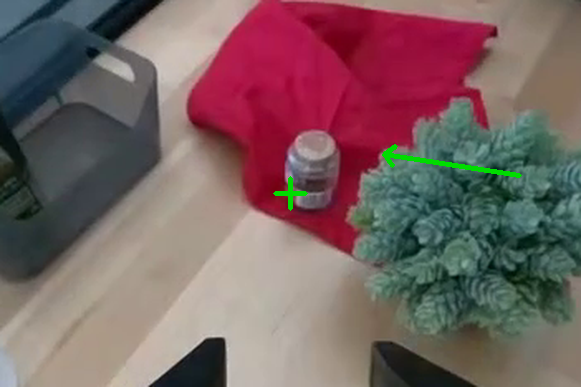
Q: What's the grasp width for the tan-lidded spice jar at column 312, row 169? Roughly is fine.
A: 4 centimetres.
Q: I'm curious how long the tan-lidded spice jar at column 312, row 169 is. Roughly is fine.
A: 6 centimetres.
